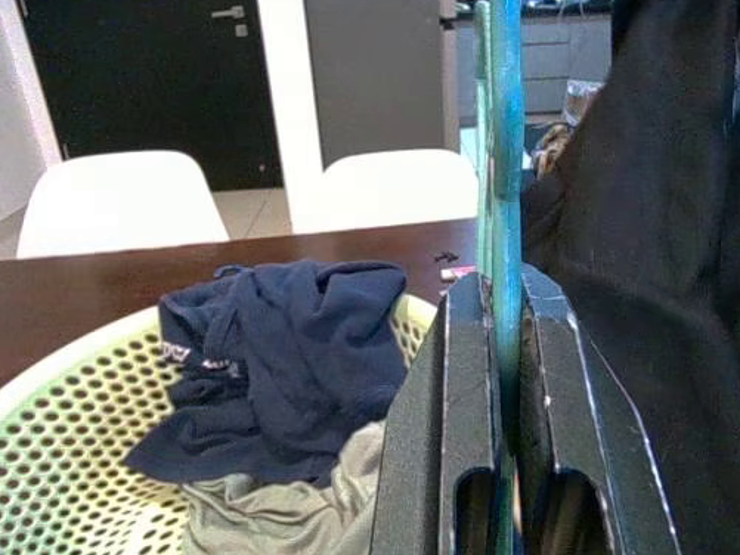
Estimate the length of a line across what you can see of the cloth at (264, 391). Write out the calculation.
True span ~ 16.2 cm
Endpoints: (264, 481), (266, 265)
Span in the image = sqrt((266 - 264)**2 + (481 - 265)**2) = 216 px
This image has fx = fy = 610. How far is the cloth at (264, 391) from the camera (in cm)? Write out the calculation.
Depth = focal length * true span / span in the image = 610 * 16.2 / 216 = 45.8 cm
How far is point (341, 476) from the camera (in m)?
0.357
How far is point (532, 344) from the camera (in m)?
0.084
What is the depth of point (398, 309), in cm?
46.4
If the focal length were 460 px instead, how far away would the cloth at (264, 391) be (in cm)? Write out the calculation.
Depth = focal length * true span / span in the image = 460 * 16.2 / 216 = 34.5 cm
